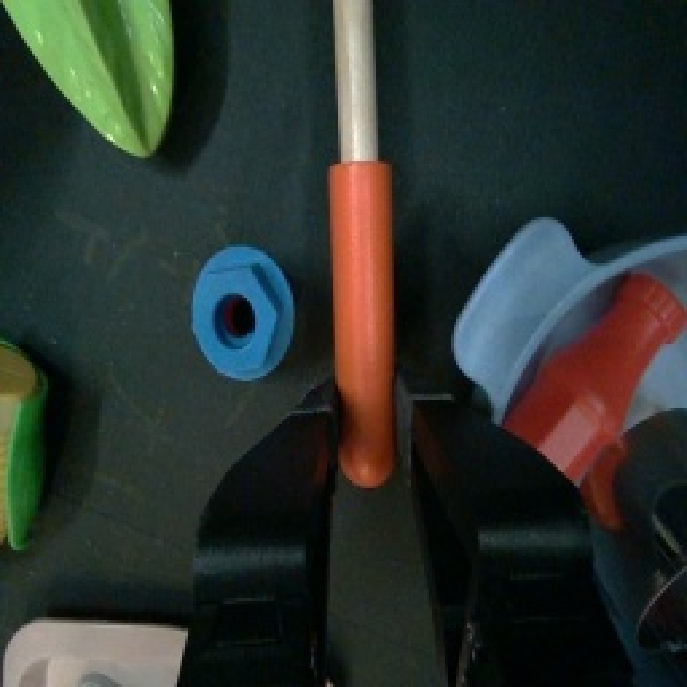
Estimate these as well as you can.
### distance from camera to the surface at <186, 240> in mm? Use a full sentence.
The distance from the camera to the surface at <186, 240> is 152 mm.

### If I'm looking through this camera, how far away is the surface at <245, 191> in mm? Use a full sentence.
The range from the camera to the surface at <245, 191> is 149 mm.

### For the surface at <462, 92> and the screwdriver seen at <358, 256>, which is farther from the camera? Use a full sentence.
Comparing how far the surface at <462, 92> and the screwdriver seen at <358, 256> are from the camera, the farther is the surface at <462, 92>.

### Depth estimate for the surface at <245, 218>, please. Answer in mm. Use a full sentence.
The surface at <245, 218> has a depth from the camera of 150 mm.

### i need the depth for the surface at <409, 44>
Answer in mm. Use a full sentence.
The depth of the surface at <409, 44> is 141 mm.

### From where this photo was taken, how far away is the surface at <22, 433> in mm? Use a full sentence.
The camera sees the surface at <22, 433> at a depth of 145 mm.

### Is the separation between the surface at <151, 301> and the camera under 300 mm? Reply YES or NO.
YES

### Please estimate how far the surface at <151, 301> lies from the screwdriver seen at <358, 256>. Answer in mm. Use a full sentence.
distance from the surface at <151, 301> to the screwdriver seen at <358, 256> is roughly 83 mm

